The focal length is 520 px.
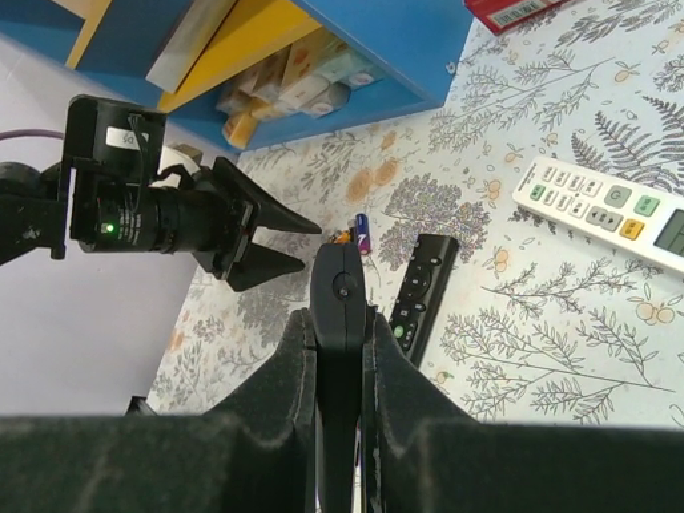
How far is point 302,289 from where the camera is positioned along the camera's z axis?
0.551 m

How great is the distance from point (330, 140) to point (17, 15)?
46.6 centimetres

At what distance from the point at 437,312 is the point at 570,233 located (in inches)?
4.38

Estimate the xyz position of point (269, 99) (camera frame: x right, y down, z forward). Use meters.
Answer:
(-0.094, -0.206, 0.683)

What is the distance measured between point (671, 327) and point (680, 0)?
20.8 cm

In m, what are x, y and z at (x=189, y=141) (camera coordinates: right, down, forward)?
(-0.246, -0.186, 0.847)

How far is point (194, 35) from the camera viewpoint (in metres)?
0.659

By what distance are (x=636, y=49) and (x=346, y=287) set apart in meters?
0.312

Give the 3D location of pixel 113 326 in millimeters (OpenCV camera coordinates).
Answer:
(-348, 107, 799)

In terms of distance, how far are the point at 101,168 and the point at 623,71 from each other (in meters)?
0.371

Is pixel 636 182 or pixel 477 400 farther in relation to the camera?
pixel 477 400

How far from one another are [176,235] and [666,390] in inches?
14.30

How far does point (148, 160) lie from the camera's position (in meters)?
0.403

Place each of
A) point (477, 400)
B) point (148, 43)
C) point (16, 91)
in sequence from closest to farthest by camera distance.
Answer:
point (477, 400)
point (16, 91)
point (148, 43)

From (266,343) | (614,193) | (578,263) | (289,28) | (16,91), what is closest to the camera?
(614,193)

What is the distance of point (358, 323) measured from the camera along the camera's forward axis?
118 millimetres

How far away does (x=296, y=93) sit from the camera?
601 millimetres

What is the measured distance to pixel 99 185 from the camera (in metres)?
0.398

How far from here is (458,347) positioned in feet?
1.181

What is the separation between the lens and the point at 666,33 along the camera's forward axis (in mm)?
317

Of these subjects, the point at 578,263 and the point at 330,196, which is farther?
the point at 330,196

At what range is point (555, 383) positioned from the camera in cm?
29.5

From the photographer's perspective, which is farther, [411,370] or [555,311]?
[555,311]
